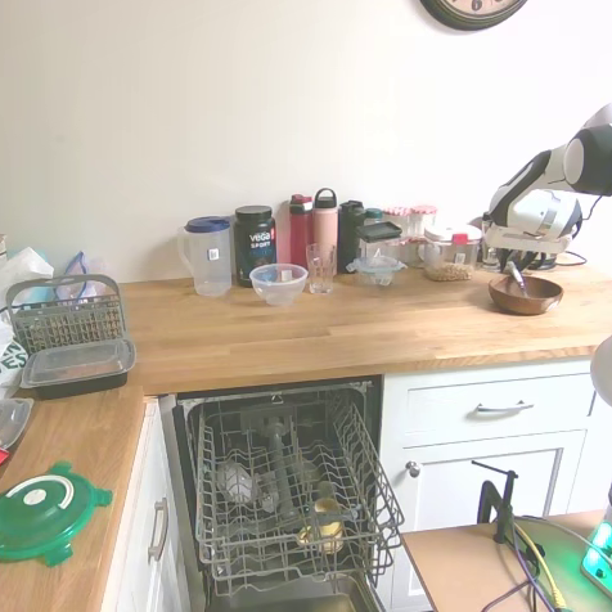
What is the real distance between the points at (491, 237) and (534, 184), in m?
0.312
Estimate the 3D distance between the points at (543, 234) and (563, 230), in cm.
4.0
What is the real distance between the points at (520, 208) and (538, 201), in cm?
4.0
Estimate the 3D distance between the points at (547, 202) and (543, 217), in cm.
3.4
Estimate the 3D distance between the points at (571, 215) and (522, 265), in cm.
29.2
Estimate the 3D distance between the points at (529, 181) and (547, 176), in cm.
4.0
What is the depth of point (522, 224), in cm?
112.5
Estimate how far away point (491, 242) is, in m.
1.309
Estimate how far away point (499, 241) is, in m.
1.301
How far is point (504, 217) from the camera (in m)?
1.129
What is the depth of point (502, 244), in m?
1.309
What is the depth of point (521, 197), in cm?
105.2
